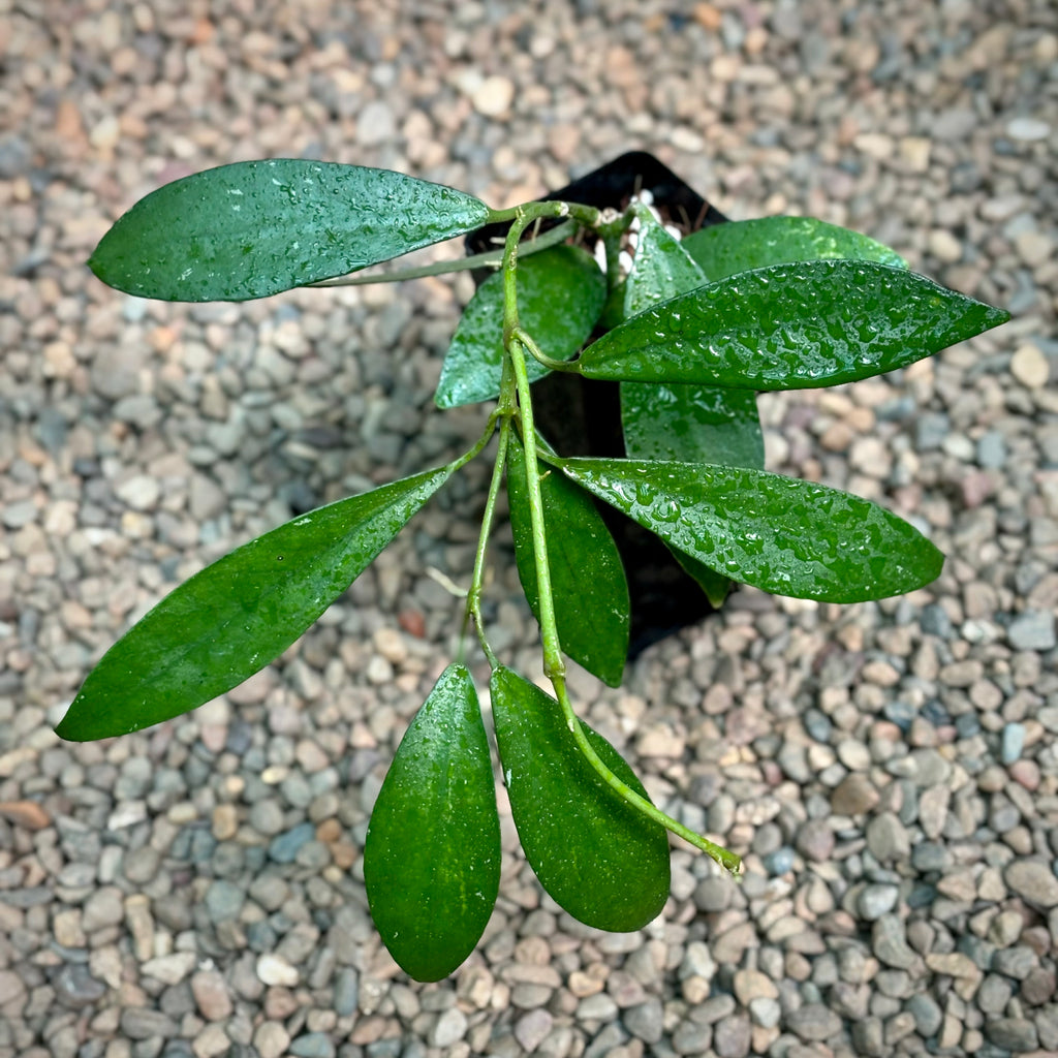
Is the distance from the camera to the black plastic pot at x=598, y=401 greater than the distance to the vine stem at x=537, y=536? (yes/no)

yes

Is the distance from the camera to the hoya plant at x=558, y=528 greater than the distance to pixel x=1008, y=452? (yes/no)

no

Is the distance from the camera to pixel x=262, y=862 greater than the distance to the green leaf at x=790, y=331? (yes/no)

yes

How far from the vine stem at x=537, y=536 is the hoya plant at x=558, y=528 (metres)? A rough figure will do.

~0.04m

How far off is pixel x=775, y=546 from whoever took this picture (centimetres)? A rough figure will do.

~40cm

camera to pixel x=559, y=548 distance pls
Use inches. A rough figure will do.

~17in

